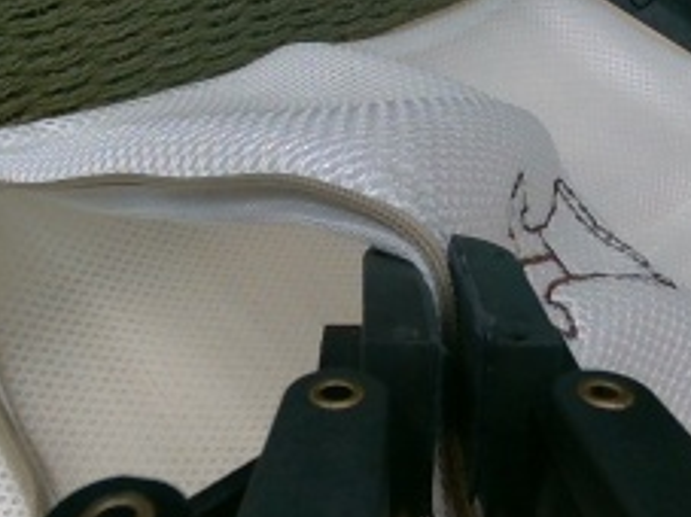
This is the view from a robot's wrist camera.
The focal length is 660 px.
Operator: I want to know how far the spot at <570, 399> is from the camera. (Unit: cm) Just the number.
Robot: 6.9
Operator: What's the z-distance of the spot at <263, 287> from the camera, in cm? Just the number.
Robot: 27.6
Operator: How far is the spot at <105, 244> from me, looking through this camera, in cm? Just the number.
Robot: 27.4
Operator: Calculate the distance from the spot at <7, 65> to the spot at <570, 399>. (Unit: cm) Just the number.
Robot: 25.9
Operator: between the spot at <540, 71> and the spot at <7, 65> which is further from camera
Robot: spot at <540, 71>
